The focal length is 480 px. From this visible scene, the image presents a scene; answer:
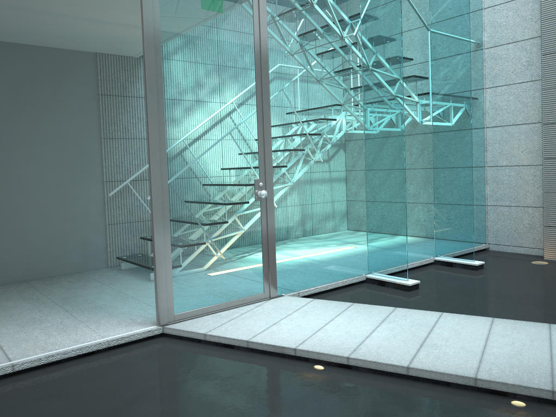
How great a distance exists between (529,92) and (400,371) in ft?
11.9

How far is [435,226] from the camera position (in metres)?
4.43

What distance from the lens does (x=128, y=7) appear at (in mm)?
3280

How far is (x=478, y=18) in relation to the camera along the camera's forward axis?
192 inches

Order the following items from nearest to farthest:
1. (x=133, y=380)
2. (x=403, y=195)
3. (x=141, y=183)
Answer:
(x=133, y=380), (x=403, y=195), (x=141, y=183)

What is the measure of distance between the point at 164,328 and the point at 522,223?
3700 millimetres

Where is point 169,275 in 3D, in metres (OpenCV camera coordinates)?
(-0.63, 0.48, 2.77)

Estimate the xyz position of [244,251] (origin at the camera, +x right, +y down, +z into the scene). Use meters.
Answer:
(-0.22, 0.38, 3.10)

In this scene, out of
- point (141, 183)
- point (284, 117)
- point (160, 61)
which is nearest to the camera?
point (160, 61)

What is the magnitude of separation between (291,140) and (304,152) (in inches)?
5.7

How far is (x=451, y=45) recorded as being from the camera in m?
4.20

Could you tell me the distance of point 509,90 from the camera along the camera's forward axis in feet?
15.7

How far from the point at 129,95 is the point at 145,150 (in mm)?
544

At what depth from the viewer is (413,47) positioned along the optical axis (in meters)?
4.20

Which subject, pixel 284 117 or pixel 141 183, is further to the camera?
pixel 141 183

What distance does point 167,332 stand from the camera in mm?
2707

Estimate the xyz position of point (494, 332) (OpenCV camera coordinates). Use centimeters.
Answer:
(110, 71, 244)

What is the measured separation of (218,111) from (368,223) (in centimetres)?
157

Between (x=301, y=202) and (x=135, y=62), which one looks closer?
(x=301, y=202)

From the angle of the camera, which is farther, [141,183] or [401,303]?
[141,183]

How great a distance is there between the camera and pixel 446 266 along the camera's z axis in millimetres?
4304

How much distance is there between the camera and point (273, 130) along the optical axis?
3234mm

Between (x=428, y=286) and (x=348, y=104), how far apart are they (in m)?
1.51
